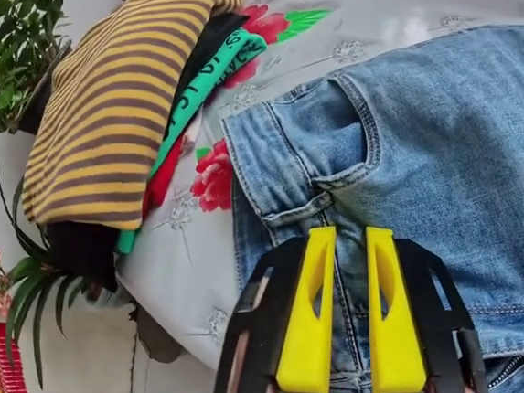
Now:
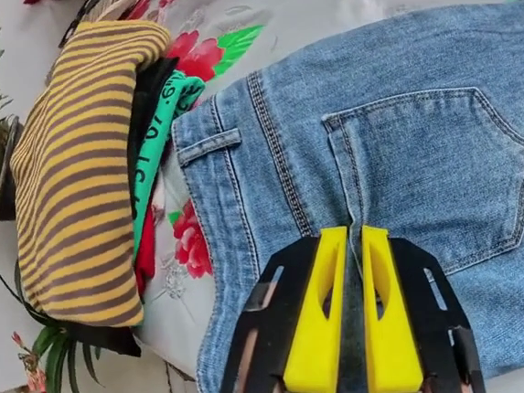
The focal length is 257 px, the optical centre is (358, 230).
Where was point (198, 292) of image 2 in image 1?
[204, 226]
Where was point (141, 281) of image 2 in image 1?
[147, 205]
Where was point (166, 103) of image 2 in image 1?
[229, 48]
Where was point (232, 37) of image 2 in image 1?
[300, 14]
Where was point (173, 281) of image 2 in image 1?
[179, 213]
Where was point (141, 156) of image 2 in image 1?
[191, 86]
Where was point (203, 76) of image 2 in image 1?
[267, 38]
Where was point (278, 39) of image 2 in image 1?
[343, 23]
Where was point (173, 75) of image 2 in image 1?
[239, 29]
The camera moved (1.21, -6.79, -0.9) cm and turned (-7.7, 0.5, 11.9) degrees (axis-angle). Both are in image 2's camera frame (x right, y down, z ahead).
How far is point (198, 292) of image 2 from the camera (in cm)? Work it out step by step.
Same point in image 1: (204, 226)
Lens distortion: too large to triangulate
Depth: about 23.4 cm
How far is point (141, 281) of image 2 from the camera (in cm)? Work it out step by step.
Same point in image 1: (147, 205)
Lens distortion: too large to triangulate
Depth: about 23.8 cm
